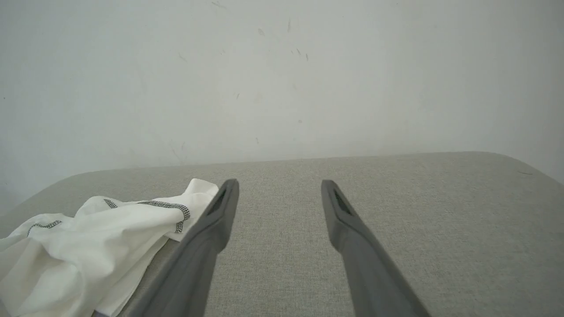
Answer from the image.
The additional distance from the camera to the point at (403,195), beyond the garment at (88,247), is 11.8 cm.
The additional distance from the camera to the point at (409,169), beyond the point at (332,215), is 31.2 cm.
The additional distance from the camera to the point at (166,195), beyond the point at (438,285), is 17.3 cm.
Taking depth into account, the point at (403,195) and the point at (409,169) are 9.6 cm apart.
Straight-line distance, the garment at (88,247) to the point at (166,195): 16.7 cm.
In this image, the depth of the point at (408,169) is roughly 40.0 cm.
